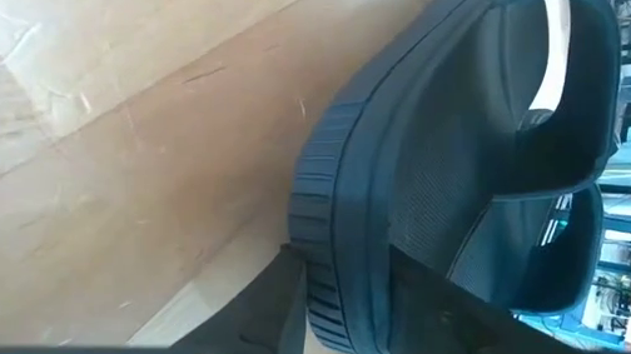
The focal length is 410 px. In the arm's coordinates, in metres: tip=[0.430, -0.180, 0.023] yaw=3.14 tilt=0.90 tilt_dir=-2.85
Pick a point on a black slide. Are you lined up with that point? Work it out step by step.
Black slide: at (458, 160)
Going straight down, the gripper lands at: (251, 248)
Gap right in the picture ≈ 0.109 m
Gap up in the picture ≈ 0.025 m
Picture right, in the arm's axes = (cos(yaw), sin(yaw)) = (cos(3.14), sin(3.14)) = (-1.000, 0.002)
Picture up, in the arm's axes = (-sin(yaw), cos(yaw)) = (-0.002, -1.000)
Move = gap right × picture right + gap up × picture up = 0.109 × (-1.000, 0.002) + 0.025 × (-0.002, -1.000) = (-0.109, -0.025) m
Goal = tip + move = (0.430, -0.180) + (-0.109, -0.025) = (0.321, -0.205) m
Length of the move = √((-0.109)² + (-0.025)²) = 0.112 m
Lined up (within 0.02 m)? 0.112 ≥ 0.02, so no
